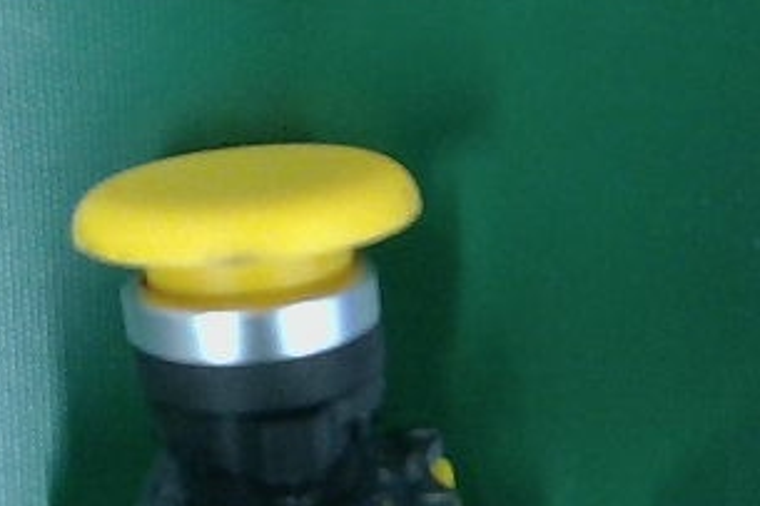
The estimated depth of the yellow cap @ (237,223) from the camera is 12.9 cm.
